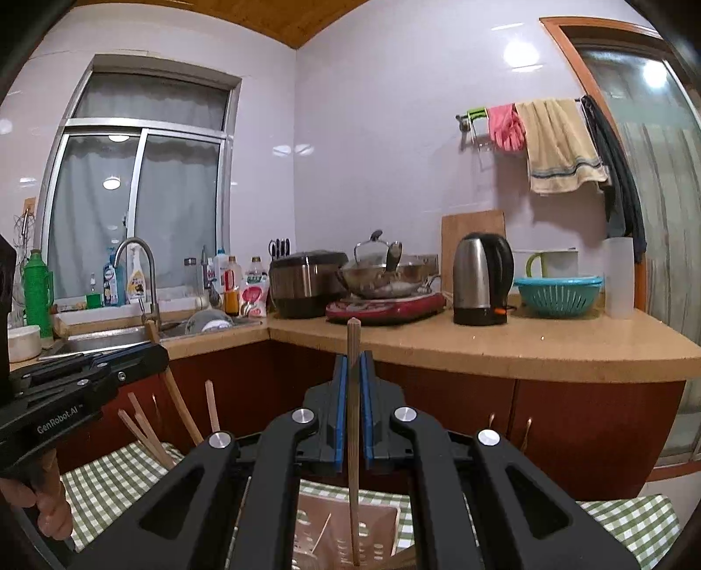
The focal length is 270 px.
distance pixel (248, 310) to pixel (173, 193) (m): 0.902
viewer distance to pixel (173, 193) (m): 1.226
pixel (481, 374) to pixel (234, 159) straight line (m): 1.568
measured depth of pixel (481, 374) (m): 0.412
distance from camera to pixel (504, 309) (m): 0.589
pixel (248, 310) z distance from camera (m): 1.081
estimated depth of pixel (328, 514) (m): 0.184
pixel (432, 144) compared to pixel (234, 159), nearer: pixel (432, 144)
